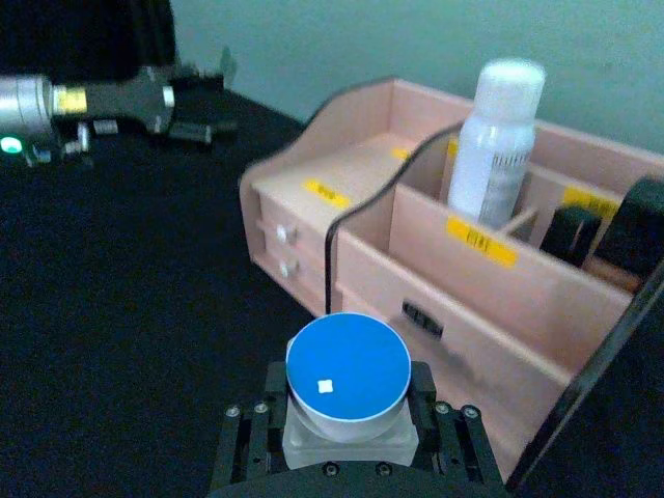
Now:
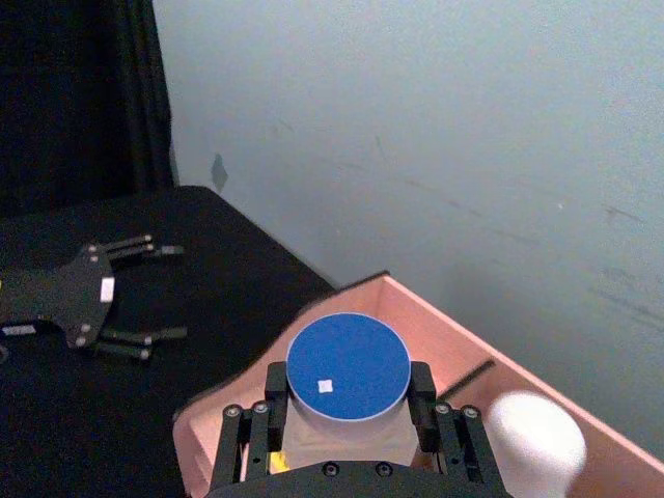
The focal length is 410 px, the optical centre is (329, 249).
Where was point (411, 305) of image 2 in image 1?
[417, 96]
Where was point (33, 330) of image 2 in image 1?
[116, 125]
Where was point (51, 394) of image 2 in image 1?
[124, 217]
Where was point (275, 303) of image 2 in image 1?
hidden
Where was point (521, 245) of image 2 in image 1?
[507, 43]
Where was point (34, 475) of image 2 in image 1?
[129, 258]
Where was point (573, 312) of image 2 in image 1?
[551, 91]
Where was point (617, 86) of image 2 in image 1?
out of view
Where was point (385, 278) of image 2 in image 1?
[395, 83]
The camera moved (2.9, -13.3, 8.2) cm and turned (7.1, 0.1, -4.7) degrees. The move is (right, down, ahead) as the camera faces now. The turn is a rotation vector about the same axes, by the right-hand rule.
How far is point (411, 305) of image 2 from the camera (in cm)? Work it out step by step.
Match in image 1: (417, 96)
Lens distortion: small
Without the rotation = (417, 96) rotated by (-7.1, -0.1, 4.7) degrees = (423, 159)
Disparity in y = 159 - 305 = -146 px
Pixels from centre = 159 - 249 = -90 px
Depth = (focal length * move down - pixels from centre * move ahead) / disparity = (410 * (-13.3) - (-90) * 8.2) / (-146) = (-5453 - (-738)) / (-146) = -4715 / (-146) = 32.3 cm
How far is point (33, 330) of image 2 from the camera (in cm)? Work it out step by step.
Match in image 1: (116, 125)
Lens distortion: small
Without the rotation = (116, 125) rotated by (-7.1, -0.1, 4.7) degrees = (130, 162)
Disparity in y = 162 - 330 = -168 px
Pixels from centre = 162 - 249 = -87 px
Depth = (focal length * move down - pixels from centre * move ahead) / disparity = (410 * (-13.3) - (-87) * 8.2) / (-168) = (-5453 - (-713.4)) / (-168) = -4739.6 / (-168) = 28.2 cm
